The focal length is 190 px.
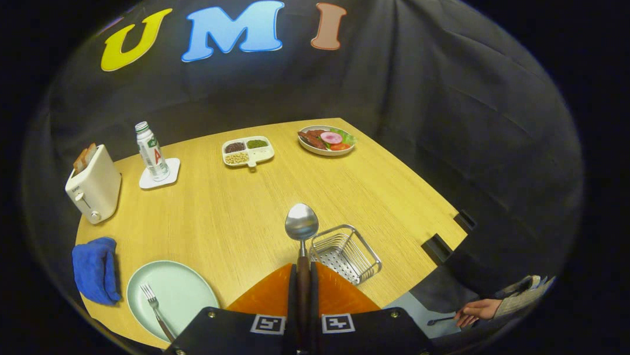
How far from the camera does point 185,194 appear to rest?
39.5cm

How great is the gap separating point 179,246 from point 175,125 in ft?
1.731

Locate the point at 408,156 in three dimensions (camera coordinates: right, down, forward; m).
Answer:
(0.396, -0.110, 0.748)

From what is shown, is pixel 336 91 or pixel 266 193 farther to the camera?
pixel 336 91

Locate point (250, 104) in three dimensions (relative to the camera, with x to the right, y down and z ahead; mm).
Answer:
(-243, -325, 658)

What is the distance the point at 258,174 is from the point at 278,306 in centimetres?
43.8

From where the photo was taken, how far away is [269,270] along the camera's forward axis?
0.891ft

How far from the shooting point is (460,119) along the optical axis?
473mm

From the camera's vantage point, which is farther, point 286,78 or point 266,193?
point 286,78

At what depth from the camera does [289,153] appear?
0.586 m

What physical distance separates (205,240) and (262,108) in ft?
1.963

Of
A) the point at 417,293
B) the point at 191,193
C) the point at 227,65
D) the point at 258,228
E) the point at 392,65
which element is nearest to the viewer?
the point at 258,228

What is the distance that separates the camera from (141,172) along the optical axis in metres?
0.429

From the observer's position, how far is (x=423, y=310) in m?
0.669

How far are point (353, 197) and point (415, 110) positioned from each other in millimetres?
520

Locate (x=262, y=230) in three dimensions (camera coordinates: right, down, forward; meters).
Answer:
(-0.098, 0.114, 0.339)

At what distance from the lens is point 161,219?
0.318 m

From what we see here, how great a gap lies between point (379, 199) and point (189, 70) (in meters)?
0.740

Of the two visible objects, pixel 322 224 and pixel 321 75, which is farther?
pixel 321 75

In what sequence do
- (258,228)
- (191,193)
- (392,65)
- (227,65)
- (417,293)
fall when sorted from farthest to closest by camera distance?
(417,293) → (392,65) → (227,65) → (191,193) → (258,228)

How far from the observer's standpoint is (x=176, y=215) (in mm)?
336

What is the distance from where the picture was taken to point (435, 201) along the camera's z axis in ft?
1.433

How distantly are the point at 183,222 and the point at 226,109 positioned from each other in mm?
501
